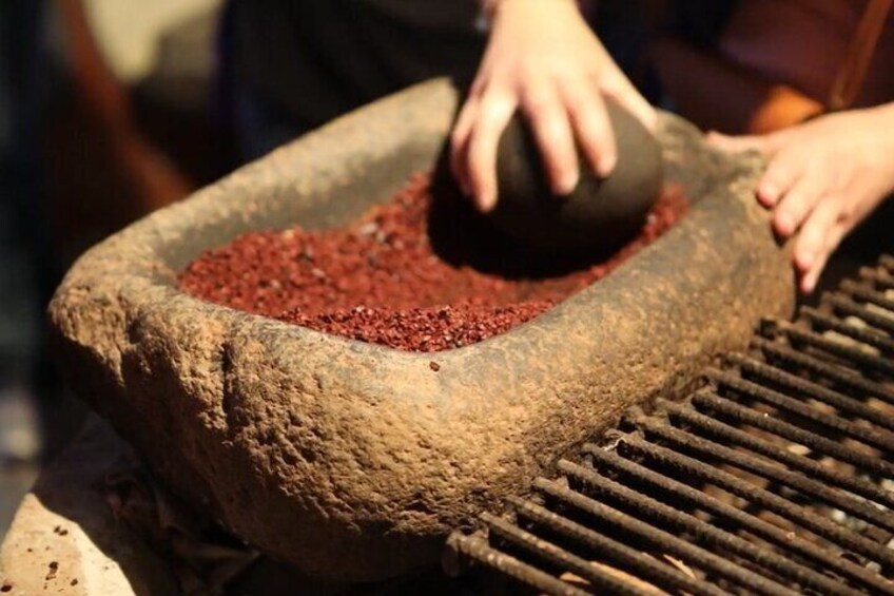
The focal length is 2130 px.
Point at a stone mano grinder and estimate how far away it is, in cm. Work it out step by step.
Location: (588, 199)
Edges: (491, 212), (662, 176)
Span in the image = √((662 - 491)² + (212 - 176)²) = 175 px
True span ≈ 11.9 cm
Depth = focal length · true span / span in the image = 2130 · 11.9 / 175 = 144.8 cm
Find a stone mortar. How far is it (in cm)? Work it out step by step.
Location: (382, 407)
Edges: (86, 397), (793, 291)
Span in the image = √((793 - 86)² + (397 - 291)²) = 715 px
True span ≈ 43.4 cm
Depth = focal length · true span / span in the image = 2130 · 43.4 / 715 = 129.3 cm
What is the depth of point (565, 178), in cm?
142.7
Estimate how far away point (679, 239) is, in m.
1.401
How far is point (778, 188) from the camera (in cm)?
145.9
